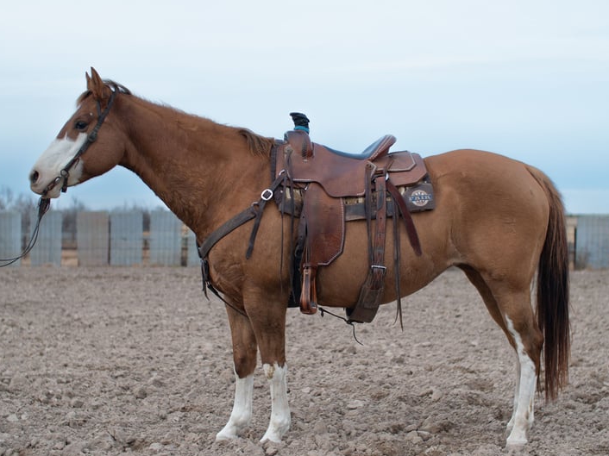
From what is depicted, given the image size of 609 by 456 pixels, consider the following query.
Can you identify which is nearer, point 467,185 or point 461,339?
point 467,185

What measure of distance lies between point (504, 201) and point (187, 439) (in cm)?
265

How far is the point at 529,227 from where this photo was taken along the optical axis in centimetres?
440

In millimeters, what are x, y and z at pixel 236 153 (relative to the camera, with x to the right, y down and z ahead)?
(-454, -497, 4451)

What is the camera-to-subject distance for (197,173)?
440 cm

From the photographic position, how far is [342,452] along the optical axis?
4139 mm

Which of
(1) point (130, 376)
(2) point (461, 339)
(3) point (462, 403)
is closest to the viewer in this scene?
(3) point (462, 403)

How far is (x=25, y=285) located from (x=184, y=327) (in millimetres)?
5654

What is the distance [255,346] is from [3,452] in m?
1.71

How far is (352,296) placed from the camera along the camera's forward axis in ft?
14.2

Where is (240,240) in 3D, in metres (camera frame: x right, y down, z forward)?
(-0.41, 0.08, 4.22)

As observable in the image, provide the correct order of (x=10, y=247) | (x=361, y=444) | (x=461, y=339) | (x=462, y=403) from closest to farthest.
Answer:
(x=361, y=444) → (x=462, y=403) → (x=461, y=339) → (x=10, y=247)

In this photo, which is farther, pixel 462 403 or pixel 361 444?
pixel 462 403

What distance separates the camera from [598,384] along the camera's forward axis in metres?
5.59

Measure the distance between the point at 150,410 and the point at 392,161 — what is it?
2.71 metres

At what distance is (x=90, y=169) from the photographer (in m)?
4.27

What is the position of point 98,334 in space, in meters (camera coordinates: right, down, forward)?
(-2.56, 1.32, 8.25)

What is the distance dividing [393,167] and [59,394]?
3371 millimetres

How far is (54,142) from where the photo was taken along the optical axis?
13.9 ft

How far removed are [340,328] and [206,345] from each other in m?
1.81

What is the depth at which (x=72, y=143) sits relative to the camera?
13.8ft

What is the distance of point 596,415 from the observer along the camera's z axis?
4.81 meters
